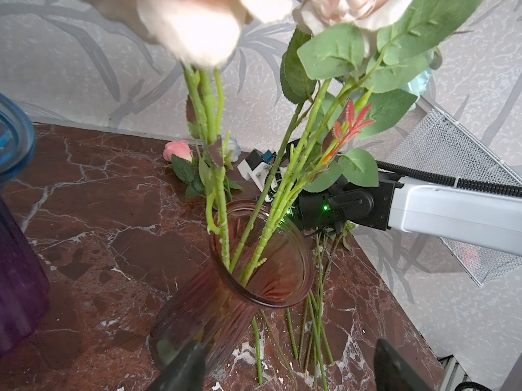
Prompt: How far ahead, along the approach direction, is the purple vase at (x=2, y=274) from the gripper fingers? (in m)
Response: Counting only the direction the gripper points, the purple vase at (x=2, y=274) is ahead of the jaw tips by 0.082 m.

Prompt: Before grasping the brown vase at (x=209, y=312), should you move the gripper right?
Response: no

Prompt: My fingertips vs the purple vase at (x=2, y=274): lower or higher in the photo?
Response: In the photo, the fingertips appear lower than the purple vase at (x=2, y=274).

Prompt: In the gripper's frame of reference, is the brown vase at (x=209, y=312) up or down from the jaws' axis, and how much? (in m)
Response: The up/down offset of the brown vase at (x=209, y=312) from the tool axis, in the gripper's frame, is 0.089 m down.

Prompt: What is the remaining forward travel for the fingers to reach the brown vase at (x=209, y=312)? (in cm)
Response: The approach-axis offset between the TCP and the brown vase at (x=209, y=312) is 10.0 cm.

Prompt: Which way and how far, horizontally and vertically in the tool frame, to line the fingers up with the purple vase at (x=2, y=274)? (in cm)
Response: The in-plane displacement from the gripper axis to the purple vase at (x=2, y=274) amounts to 21.5 cm to the left and 3.1 cm down.

